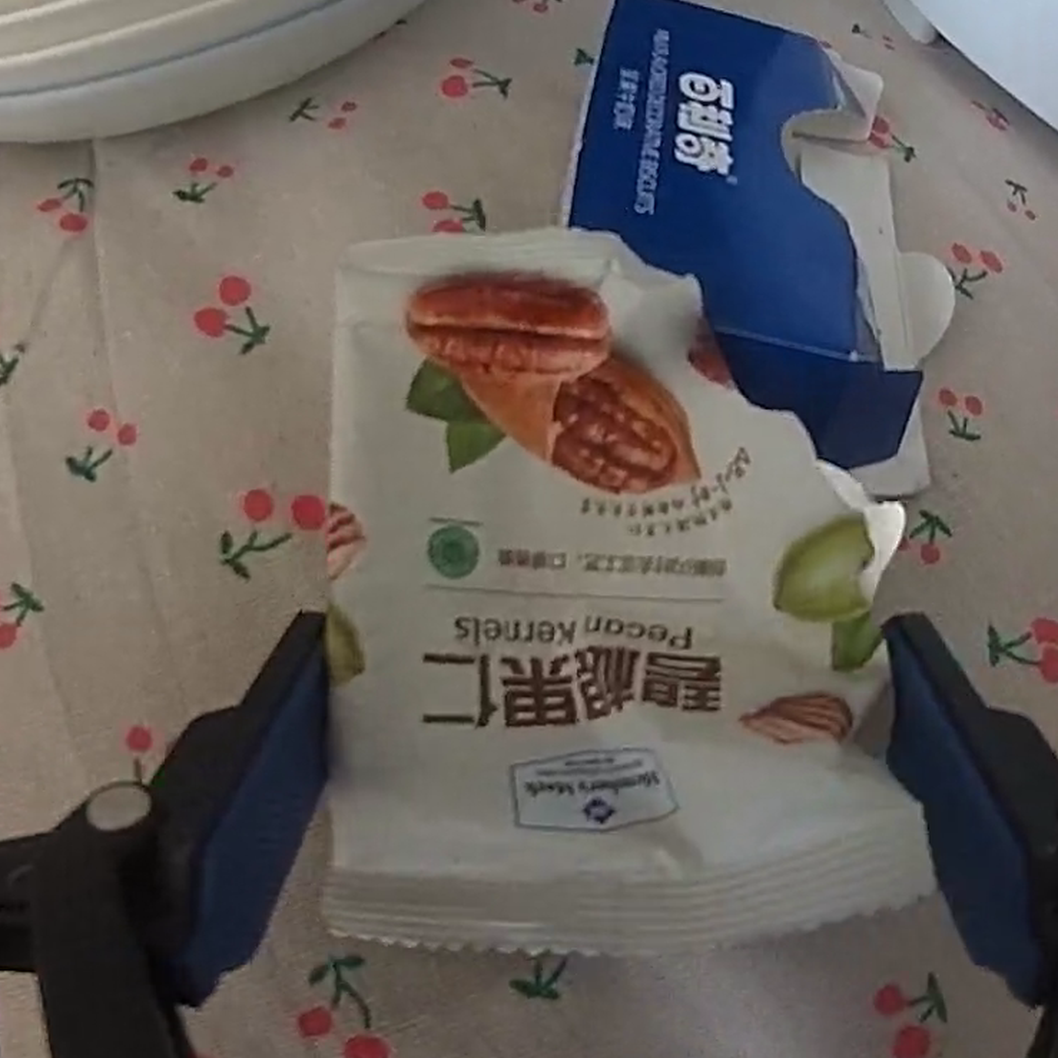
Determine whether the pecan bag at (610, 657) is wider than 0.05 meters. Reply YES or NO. YES
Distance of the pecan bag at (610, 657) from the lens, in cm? 10.4
